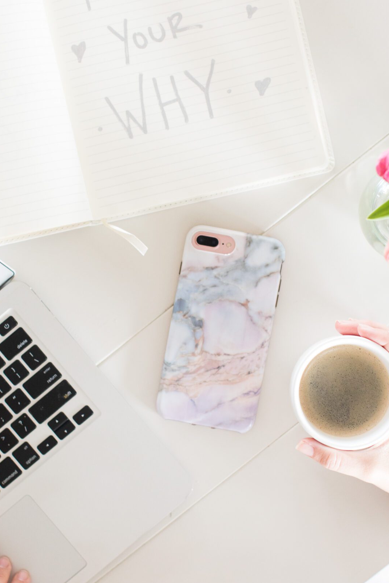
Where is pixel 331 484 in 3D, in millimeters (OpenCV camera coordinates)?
(139, 196, 585)

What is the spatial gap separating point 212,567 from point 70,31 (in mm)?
569

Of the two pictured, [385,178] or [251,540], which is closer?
[385,178]

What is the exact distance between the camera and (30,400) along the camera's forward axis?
578 millimetres

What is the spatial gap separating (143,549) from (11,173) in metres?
0.41

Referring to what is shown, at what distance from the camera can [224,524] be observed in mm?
585

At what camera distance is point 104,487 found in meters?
0.57

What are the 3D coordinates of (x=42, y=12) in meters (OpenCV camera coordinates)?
(-0.16, -0.29, 0.60)

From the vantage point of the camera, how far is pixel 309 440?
52cm

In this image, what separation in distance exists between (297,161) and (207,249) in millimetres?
128

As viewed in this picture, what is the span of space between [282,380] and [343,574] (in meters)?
0.20

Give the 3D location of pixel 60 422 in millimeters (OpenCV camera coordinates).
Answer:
(-134, 131, 576)

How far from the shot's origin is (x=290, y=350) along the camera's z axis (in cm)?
60

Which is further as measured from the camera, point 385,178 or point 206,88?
point 206,88

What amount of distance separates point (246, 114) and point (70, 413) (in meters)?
0.35

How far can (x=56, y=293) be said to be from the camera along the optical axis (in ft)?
2.01

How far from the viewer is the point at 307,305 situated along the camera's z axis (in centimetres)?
60

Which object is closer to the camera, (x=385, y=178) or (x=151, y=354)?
(x=385, y=178)

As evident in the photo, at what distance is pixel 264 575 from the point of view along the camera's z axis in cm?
58

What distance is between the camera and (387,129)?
1.99 ft

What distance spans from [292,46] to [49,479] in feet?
1.65
